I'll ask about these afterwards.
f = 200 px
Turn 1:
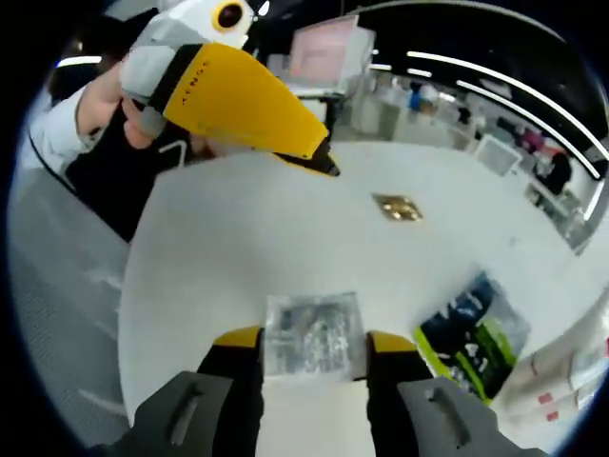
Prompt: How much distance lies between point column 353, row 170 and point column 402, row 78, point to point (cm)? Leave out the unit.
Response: 475.2

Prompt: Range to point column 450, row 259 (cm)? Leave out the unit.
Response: 21.1

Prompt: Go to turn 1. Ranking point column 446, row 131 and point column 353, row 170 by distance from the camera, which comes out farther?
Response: point column 446, row 131

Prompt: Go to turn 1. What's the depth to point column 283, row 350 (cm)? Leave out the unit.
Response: 10.6

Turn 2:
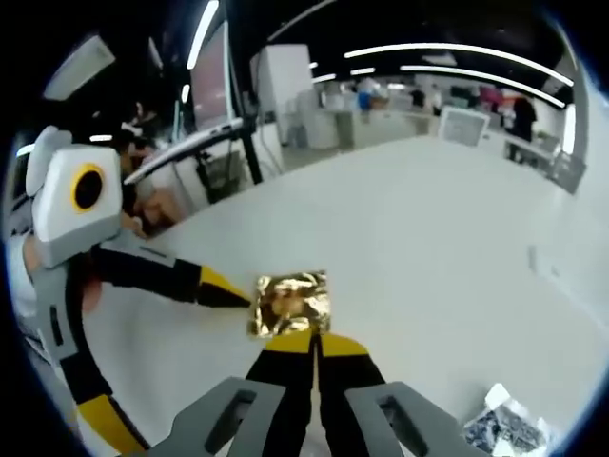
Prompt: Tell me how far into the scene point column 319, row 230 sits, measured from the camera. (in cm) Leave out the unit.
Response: 23.2

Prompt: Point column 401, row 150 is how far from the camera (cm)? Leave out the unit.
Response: 48.5

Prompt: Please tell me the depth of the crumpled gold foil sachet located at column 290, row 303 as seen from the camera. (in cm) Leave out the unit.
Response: 15.2

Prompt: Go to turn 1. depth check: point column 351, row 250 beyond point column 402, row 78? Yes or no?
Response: No.

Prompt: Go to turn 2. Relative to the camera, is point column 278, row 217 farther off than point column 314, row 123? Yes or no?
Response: No.

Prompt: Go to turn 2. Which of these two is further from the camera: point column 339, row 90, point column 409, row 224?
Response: point column 339, row 90

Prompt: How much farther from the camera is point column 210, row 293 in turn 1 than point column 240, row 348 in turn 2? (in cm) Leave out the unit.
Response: 3.1

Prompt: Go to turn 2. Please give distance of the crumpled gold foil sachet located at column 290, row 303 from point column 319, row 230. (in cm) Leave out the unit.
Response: 10.2

